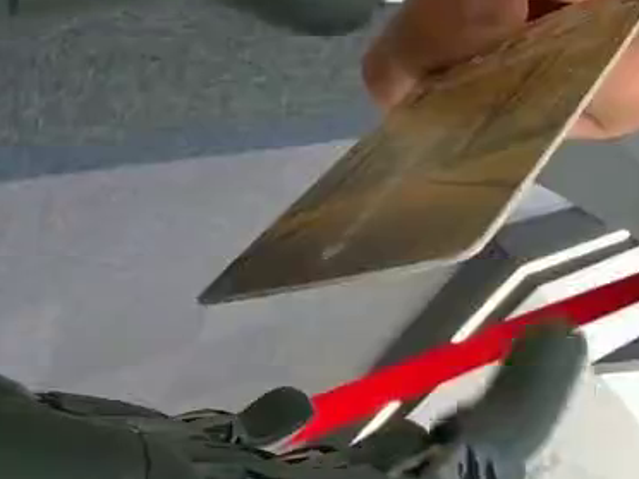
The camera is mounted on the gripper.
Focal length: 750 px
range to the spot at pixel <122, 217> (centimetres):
176.5
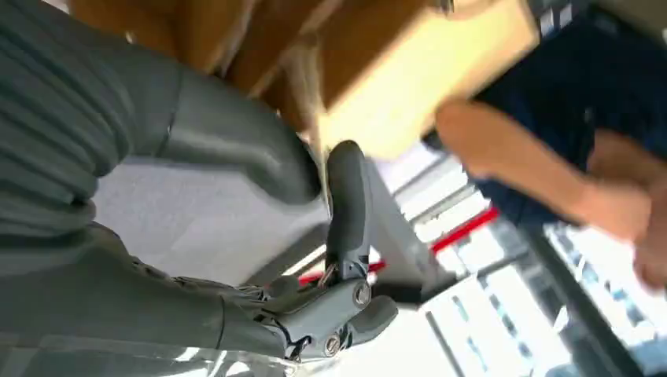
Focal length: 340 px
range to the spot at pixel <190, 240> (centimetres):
236.0
